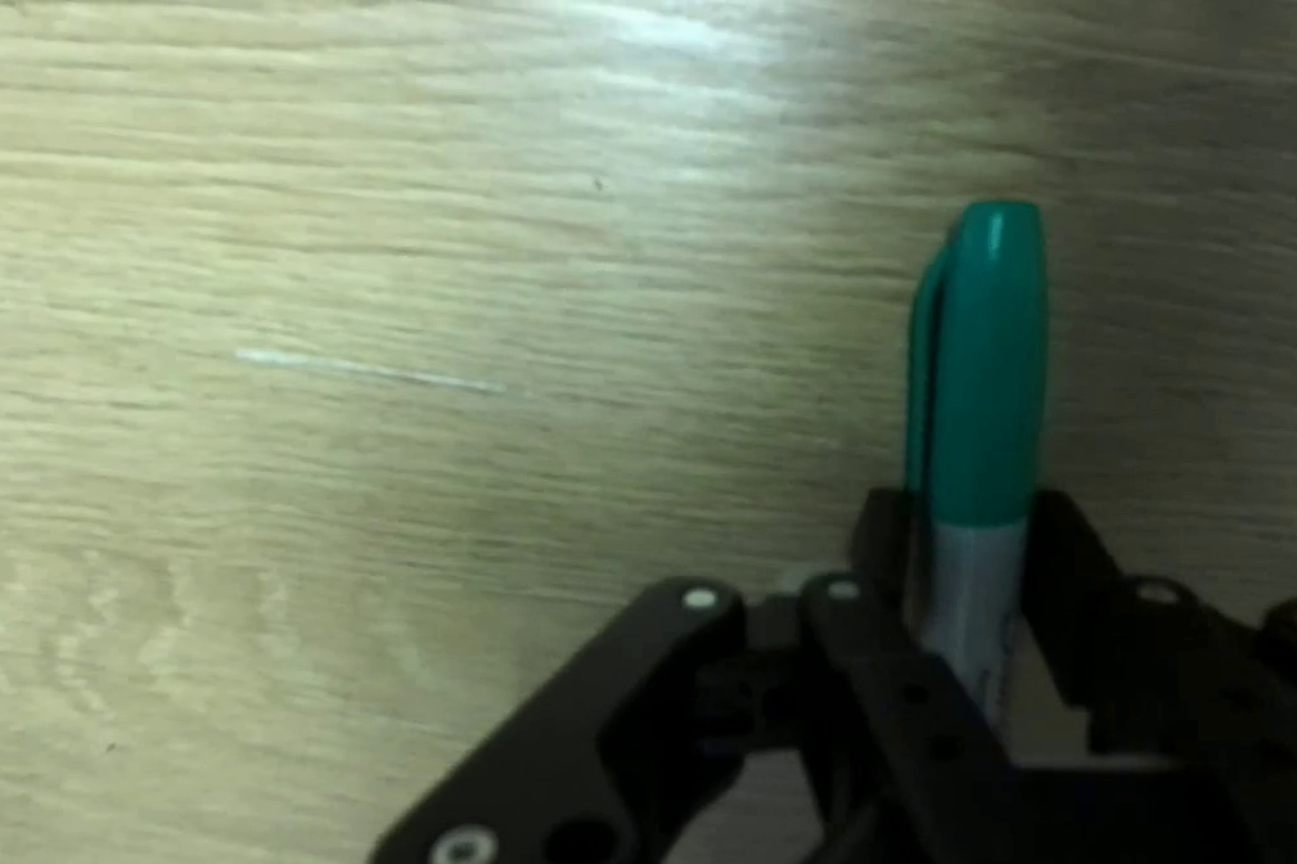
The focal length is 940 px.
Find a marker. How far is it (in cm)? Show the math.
Position in the image: (980, 297)
Edge pixels: (906, 459), (1037, 464)
Apparent span = sqrt((1037 - 906)^2 + (464 - 459)^2) = 131 px
Real span: about 2.2 cm
Distance from the camera = focal length * real span / apparent span = 940 * 2.2 / 131 = 15.8 cm
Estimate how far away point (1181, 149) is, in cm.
16.2
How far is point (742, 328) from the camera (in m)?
0.166
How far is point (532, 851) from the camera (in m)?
0.084
